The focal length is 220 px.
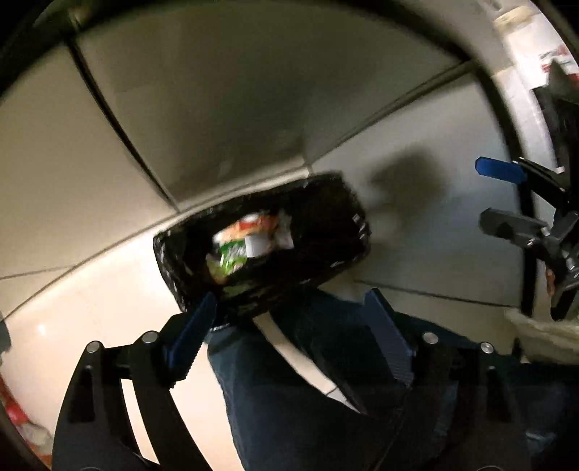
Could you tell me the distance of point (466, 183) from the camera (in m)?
0.30

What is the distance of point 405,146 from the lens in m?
0.39

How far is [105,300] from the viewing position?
1.449ft

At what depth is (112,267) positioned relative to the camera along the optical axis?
0.46 metres

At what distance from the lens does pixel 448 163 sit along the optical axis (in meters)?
0.32

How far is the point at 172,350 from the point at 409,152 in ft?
1.58

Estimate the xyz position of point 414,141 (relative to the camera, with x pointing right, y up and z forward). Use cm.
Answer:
(24.5, 18.9, 36.6)

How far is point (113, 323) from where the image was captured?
44.6cm

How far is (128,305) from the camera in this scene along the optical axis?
466mm

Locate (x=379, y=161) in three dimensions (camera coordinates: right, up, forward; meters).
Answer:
(0.205, 0.172, 0.469)

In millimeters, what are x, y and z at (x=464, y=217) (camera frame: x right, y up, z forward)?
(332, 36, 330)

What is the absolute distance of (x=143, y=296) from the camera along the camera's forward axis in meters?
0.49

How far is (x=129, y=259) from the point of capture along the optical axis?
0.48 m
